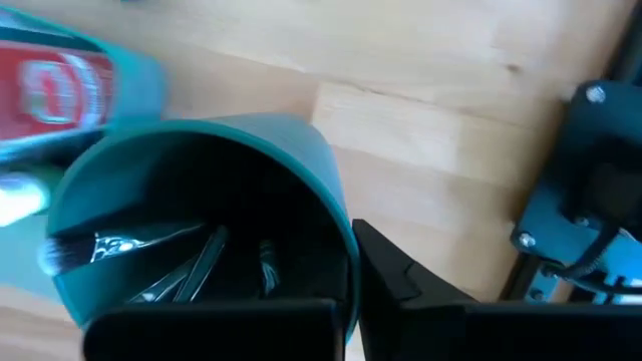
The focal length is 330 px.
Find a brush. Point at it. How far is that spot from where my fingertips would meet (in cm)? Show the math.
Where the fingertips would meet: pixel (350, 233), depth: about 10.9 cm
Brush: pixel (67, 252), depth: about 8.6 cm
Ahead = object depth - fingertip depth = 8.6 - 10.9 = -2.3 cm
Right of the fingertips: about -7.7 cm
Down from the fingertips: about 0.1 cm
Total distance = sqrt(ahead^2 + right^2 + down^2) = sqrt((-2.3)^2 + (-7.7)^2 + 0.1^2) = 8.0 cm
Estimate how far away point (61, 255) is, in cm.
8.5
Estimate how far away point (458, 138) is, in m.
0.24
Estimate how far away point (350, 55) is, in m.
0.23
